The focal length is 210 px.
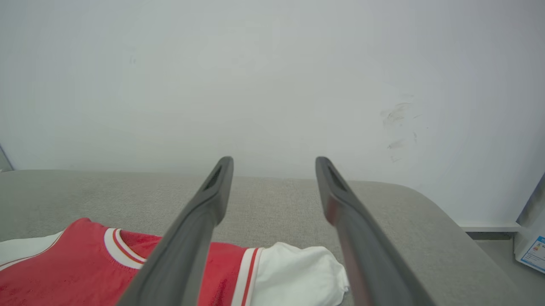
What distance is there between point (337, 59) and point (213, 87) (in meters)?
0.338

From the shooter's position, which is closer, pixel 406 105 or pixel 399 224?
pixel 399 224

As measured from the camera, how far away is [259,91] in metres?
0.575

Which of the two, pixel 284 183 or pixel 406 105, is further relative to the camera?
pixel 406 105

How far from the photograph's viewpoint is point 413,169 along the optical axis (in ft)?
2.075

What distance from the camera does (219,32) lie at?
20.66 inches

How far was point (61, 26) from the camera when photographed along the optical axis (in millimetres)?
540

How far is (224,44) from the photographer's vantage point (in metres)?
0.535

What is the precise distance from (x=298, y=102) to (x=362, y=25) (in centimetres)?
23.8

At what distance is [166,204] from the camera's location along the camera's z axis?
1.213 feet

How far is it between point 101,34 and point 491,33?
39.41 inches

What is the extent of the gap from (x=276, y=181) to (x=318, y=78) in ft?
0.974

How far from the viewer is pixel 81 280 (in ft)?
0.704

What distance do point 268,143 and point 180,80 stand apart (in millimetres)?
305

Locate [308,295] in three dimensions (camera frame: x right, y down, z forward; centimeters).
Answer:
(3.9, 15.7, 22.2)

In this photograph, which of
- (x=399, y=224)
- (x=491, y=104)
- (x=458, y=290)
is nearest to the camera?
(x=458, y=290)

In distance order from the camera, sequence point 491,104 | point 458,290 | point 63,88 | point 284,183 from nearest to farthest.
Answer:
1. point 458,290
2. point 284,183
3. point 491,104
4. point 63,88

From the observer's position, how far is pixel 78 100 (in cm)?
62.4

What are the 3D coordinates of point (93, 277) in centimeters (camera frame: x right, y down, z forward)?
(-19.7, 14.1, 21.9)

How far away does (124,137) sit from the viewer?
0.662 meters

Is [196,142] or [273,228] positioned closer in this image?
[273,228]

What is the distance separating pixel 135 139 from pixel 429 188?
0.954m

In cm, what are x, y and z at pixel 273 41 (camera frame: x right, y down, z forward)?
(0.4, -27.6, 52.4)
